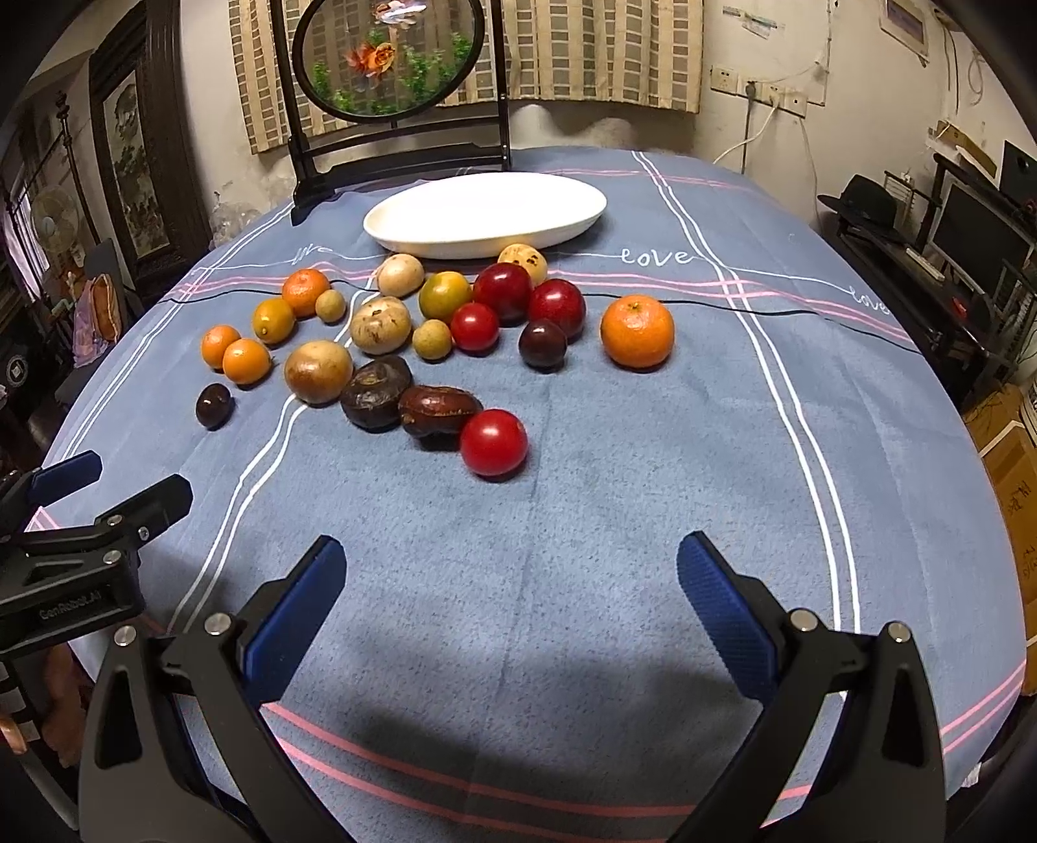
**Looking at the red round fruit at pixel (494, 443), how wide is it in mm? Return JSON.**
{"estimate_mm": 31}

**The red round fruit at pixel (494, 443) and the dark cherry at pixel (214, 405): which of them is farther from the lens? Return JSON.**
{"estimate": "dark cherry"}

